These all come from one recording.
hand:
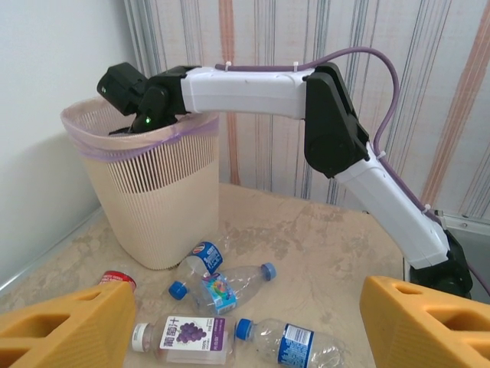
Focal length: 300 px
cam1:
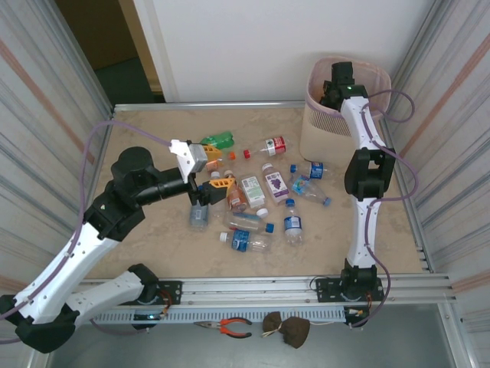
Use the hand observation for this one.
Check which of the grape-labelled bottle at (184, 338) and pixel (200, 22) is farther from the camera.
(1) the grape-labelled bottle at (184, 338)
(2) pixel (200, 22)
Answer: 2
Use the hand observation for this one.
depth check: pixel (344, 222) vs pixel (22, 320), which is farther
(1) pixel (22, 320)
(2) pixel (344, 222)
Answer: 2
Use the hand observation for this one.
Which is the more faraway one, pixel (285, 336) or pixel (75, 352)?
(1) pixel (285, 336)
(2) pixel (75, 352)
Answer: 1
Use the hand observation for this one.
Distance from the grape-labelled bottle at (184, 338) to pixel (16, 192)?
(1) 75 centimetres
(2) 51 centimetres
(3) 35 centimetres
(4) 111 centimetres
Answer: 2
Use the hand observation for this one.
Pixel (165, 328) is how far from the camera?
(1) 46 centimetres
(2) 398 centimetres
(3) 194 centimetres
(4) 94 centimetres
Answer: 1
